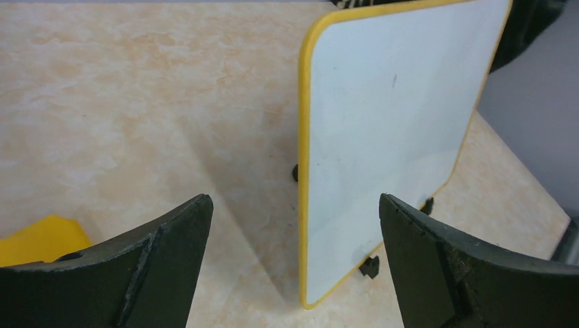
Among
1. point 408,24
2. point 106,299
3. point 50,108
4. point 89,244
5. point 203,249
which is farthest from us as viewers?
point 50,108

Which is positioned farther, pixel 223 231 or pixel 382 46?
pixel 223 231

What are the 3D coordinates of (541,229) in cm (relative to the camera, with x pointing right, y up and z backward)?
(49.1, -13.0, -58.0)

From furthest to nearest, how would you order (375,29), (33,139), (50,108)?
(50,108) > (33,139) > (375,29)

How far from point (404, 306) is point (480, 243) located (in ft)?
0.144

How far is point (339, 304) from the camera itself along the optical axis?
1.126 feet

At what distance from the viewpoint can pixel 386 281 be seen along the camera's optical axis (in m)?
0.382

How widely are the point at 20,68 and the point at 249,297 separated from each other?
0.362m

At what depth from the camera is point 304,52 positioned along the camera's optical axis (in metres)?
0.161

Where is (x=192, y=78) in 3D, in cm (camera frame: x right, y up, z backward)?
(-14.5, 12.3, -42.0)

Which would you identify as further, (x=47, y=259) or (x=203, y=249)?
(x=47, y=259)

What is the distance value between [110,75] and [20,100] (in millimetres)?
95

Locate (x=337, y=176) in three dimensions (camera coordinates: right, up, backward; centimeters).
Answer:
(3.4, -1.0, -23.5)

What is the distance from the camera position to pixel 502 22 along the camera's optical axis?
0.353 meters

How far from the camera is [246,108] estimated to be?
1.414 feet

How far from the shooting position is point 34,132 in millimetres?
303

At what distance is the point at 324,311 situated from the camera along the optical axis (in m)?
0.332

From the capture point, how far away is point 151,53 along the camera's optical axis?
413mm

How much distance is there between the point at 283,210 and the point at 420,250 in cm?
28.3

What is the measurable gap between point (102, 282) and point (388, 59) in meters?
0.217

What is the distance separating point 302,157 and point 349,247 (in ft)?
0.493

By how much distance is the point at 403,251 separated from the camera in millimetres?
114

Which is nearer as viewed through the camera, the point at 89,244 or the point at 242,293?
the point at 89,244
